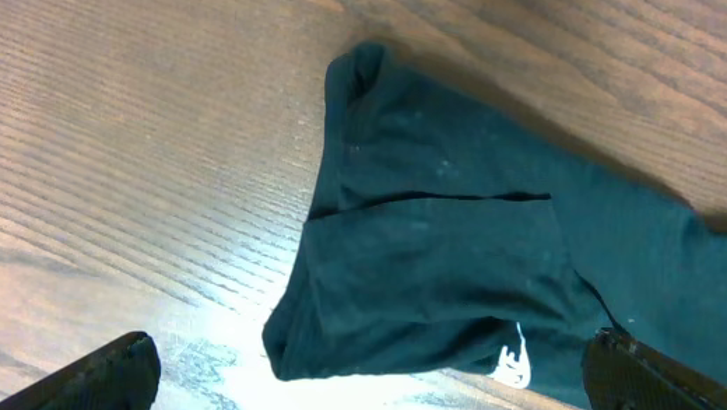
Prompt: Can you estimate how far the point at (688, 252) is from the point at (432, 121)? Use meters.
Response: approximately 0.161 m

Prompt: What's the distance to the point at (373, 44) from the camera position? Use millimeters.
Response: approximately 244 mm

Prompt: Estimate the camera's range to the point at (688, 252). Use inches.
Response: approximately 9.8 in

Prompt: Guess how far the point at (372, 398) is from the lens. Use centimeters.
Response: approximately 26.0 cm

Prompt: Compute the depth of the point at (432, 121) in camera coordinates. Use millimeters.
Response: approximately 246 mm

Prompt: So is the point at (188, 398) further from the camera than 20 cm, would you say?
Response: yes

